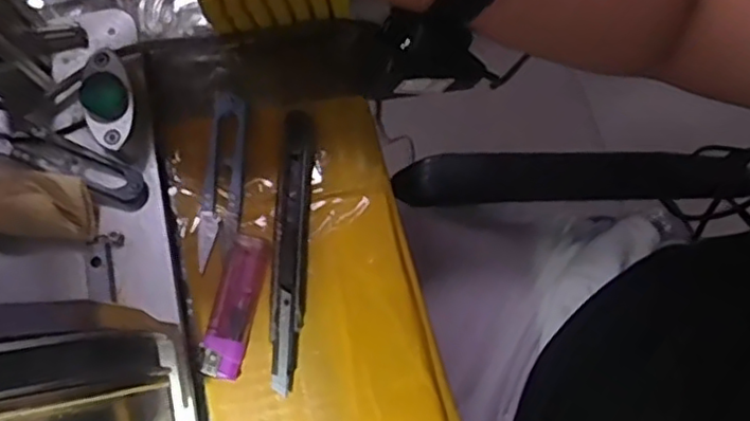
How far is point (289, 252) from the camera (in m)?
0.38
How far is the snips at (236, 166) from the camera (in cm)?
39.2
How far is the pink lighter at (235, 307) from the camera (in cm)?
37.5
